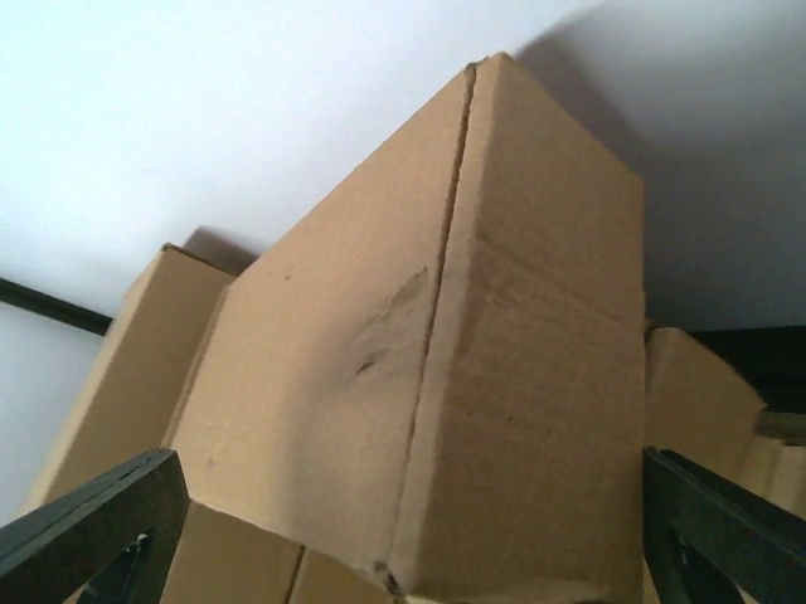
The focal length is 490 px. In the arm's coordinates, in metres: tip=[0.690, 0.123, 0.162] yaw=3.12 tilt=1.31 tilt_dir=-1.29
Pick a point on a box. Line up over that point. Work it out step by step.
Box: pixel (416, 402)
Going straight down, the gripper lands at: (408, 479)
Offset right in the picture ~ 0.022 m
Offset up in the picture ~ 0.000 m
Picture right, in the arm's axes = (cos(yaw), sin(yaw)) = (cos(3.12), sin(3.12)) = (-1.000, 0.022)
Picture up, in the arm's axes = (-sin(yaw), cos(yaw)) = (-0.022, -1.000)
Move = offset right * picture right + offset up * picture up = 0.022 * (-1.000, 0.022) + 0.000 * (-0.022, -1.000) = (-0.022, 0.000) m
New position = tip + move = (0.690, 0.123) + (-0.022, 0.000) = (0.668, 0.123) m
Distance to move = sqrt((-0.022)**2 + 0.000**2) = 0.022 m
Lined up already (within 0.02 m)? 0.022 >= 0.02, so no
